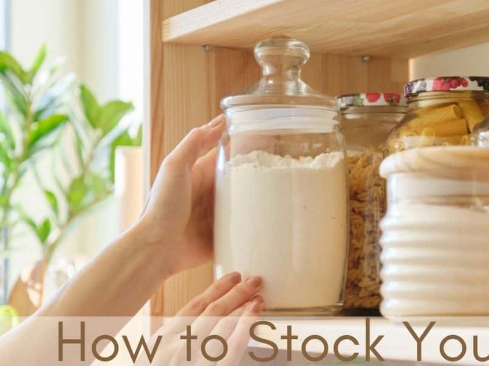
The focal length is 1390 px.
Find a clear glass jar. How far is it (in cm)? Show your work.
Position in the image: (284, 187)
Edges: (272, 39), (291, 311)
Size in the image = √((291 - 272)² + (311 - 39)²) = 273 px
Physical size ≈ 22.3 cm
Distance from the camera = focal length · physical size / size in the image = 1390 · 22.3 / 273 = 113.5 cm
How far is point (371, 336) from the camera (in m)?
1.04
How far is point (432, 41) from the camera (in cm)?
135.5
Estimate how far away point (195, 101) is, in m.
1.34
